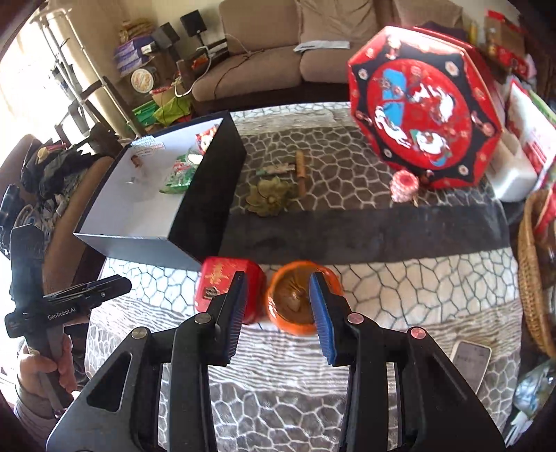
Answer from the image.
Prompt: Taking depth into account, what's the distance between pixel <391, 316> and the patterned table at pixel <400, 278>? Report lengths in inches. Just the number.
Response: 2.2

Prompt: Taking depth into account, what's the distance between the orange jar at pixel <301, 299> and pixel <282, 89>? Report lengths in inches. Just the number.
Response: 40.1

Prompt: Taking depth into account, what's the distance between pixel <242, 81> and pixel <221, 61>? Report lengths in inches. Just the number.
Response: 20.0

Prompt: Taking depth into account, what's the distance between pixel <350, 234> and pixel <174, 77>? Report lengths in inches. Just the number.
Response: 69.0

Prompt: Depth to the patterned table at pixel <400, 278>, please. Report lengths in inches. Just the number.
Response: 9.9

